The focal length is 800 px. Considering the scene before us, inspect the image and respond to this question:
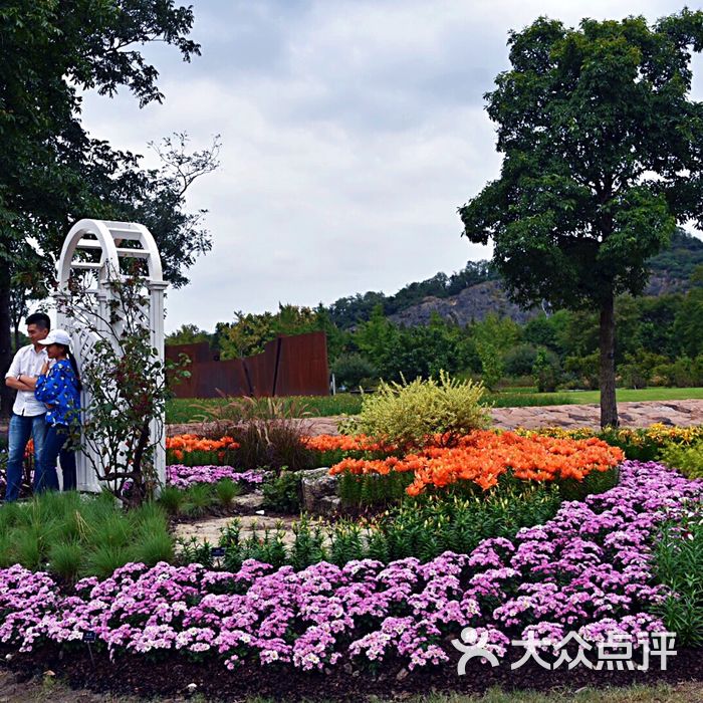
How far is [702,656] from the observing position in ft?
11.2

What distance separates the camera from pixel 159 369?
224 inches

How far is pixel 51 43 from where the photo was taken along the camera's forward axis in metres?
11.7

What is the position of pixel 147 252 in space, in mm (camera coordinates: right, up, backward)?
(-1602, 775, -6258)

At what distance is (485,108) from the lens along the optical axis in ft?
42.7

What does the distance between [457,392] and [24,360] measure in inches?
136

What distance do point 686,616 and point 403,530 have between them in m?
1.37

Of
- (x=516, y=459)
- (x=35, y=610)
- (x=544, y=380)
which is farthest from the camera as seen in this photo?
(x=544, y=380)

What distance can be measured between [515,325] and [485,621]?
44100 mm

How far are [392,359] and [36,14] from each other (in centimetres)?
1939

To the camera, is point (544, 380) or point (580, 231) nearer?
point (580, 231)

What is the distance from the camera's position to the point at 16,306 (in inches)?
945

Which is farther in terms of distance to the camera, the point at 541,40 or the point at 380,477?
the point at 541,40

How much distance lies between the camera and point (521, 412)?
12539 mm

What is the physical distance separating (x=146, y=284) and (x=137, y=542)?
2.39 meters

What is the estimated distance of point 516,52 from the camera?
1288 cm

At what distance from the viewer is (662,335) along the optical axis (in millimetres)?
35688

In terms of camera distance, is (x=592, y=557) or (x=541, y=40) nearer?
(x=592, y=557)

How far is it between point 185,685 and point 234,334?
36421 mm

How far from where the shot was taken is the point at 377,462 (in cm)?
580

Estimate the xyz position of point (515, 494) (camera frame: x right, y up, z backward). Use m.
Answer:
(1.03, -0.90, -5.01)

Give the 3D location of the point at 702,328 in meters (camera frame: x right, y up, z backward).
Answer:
(13.90, 0.90, -31.62)

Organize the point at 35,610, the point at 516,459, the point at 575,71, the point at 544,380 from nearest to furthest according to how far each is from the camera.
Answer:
the point at 35,610 → the point at 516,459 → the point at 575,71 → the point at 544,380
